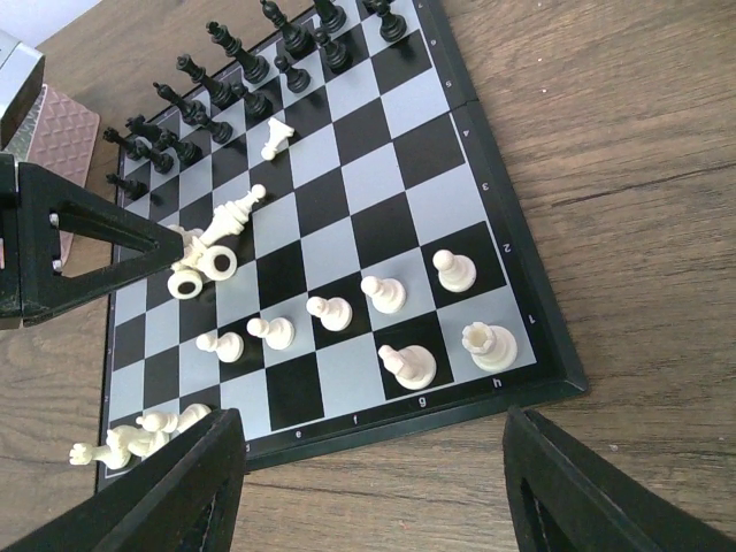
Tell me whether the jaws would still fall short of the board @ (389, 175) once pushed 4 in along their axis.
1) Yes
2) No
1

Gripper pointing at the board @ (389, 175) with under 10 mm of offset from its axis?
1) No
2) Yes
1

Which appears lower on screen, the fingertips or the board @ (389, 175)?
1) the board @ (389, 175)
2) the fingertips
2

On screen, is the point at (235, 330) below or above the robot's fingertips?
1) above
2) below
1

